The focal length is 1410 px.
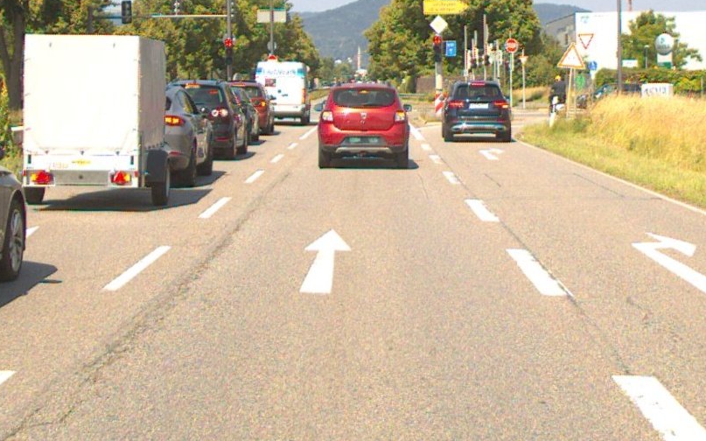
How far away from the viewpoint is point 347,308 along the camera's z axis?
991cm

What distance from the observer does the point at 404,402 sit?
7.01m

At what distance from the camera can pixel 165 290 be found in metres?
10.8

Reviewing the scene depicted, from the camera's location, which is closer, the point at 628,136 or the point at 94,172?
the point at 94,172

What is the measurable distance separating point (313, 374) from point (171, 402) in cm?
91

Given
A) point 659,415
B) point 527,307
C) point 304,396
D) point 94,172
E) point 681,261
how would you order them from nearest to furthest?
point 659,415, point 304,396, point 527,307, point 681,261, point 94,172

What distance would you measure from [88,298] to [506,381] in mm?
3885

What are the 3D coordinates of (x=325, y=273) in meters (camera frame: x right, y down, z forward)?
(-0.22, 0.41, 11.72)

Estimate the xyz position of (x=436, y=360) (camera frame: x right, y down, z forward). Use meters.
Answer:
(0.47, 0.75, 8.04)

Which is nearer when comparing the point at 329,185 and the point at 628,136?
the point at 329,185

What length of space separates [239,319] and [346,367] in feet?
5.83

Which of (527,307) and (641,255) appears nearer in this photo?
(527,307)

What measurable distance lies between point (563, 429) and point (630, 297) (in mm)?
4057

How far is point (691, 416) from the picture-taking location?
21.9ft

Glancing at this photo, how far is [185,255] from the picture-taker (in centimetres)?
1316

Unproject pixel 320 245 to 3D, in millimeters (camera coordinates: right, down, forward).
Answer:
(-310, 229, 13832)

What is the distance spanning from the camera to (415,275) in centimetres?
1167

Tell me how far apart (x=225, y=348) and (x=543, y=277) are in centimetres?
382

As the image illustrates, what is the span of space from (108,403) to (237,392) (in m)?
0.65

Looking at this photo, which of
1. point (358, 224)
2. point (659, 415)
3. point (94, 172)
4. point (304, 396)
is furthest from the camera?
point (94, 172)

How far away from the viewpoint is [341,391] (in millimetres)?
7245

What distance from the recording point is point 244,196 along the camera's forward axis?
1961 cm

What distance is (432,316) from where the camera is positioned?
31.8 feet
